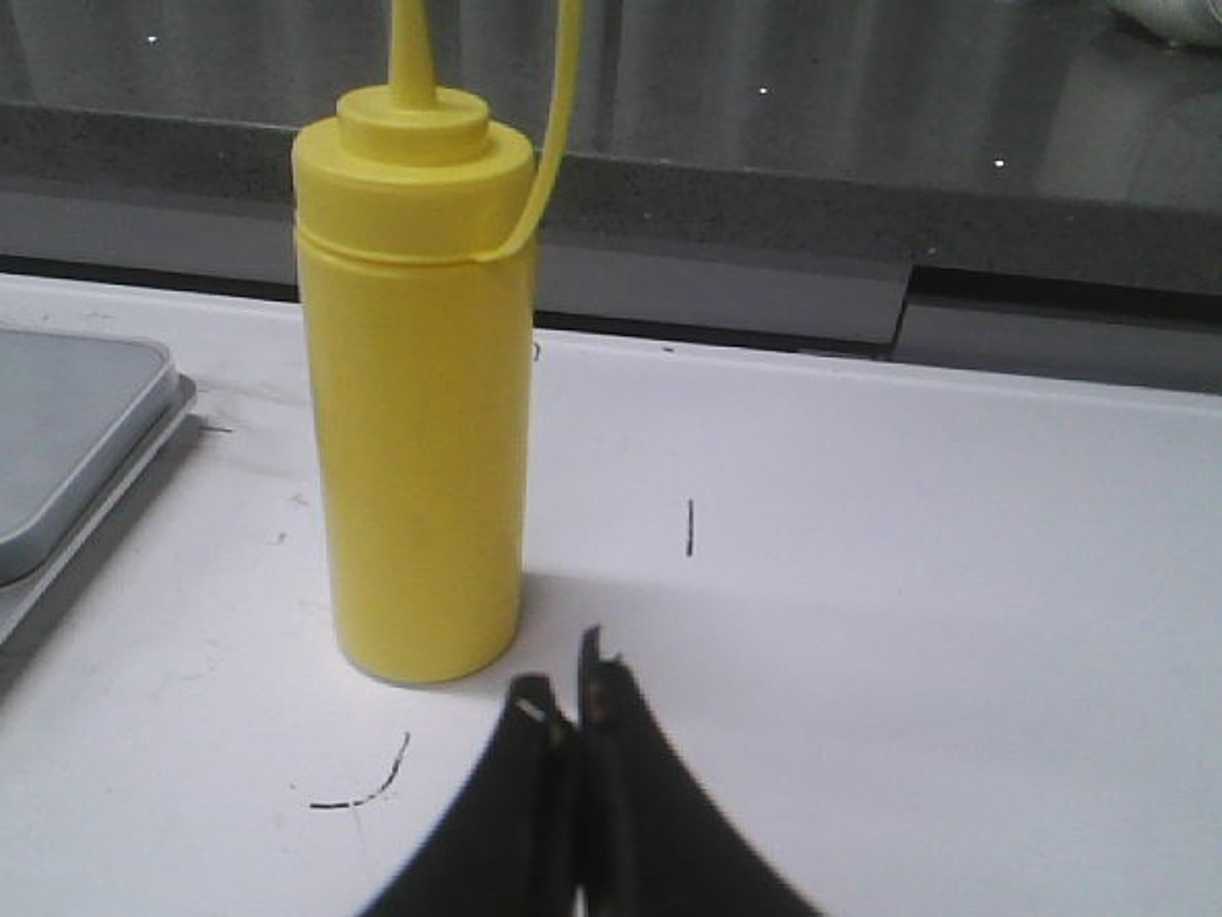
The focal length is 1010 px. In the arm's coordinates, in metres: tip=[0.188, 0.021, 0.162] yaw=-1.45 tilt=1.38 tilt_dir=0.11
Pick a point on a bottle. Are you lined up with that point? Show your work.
Bottle: pixel (428, 395)
Spot straight below the gripper: below the picture
Error right in the picture ≈ -0.035 m
Error up in the picture ≈ 0.151 m
Picture right, in the arm's axes = (cos(yaw), sin(yaw)) = (cos(-1.45), sin(-1.45)) = (0.121, -0.993)
Picture up, in the arm's axes = (-sin(yaw), cos(yaw)) = (0.993, 0.121)
Move = error right × picture right + error up × picture up = -0.035 × (0.121, -0.993) + 0.151 × (0.993, 0.121) = (0.146, 0.053) m
New position = tip + move = (0.188, 0.021) + (0.146, 0.053) = (0.334, 0.074) m
Length of the move = √(0.146² + 0.053²) = 0.155 m
Lined up (within 0.02 m)? 0.155 ≥ 0.02, so no
